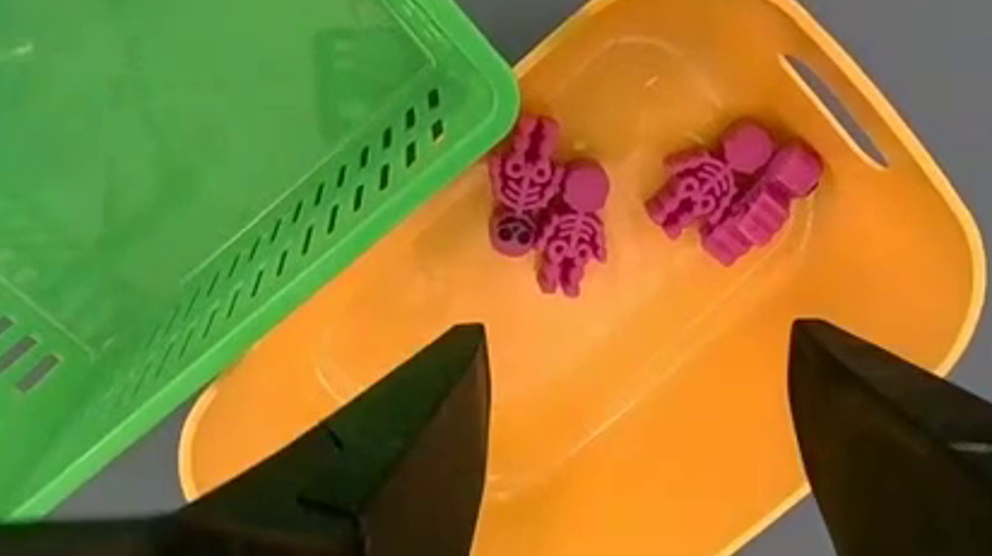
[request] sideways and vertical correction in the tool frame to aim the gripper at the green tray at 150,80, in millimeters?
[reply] left by 108, then up by 25
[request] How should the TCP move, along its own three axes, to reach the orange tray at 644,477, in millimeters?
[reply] right by 10, then down by 72, then forward by 70
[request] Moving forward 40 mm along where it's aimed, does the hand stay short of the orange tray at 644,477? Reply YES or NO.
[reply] YES
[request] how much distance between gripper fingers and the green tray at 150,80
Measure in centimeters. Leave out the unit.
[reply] 14.2
